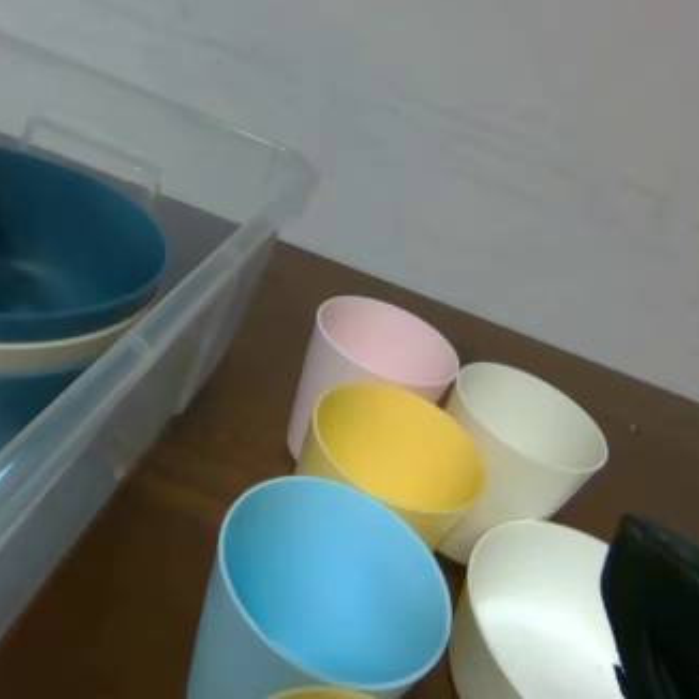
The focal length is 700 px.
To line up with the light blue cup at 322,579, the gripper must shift right.
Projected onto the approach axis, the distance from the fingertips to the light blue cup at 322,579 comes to 12.1 cm.
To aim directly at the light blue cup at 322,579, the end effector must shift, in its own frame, down.
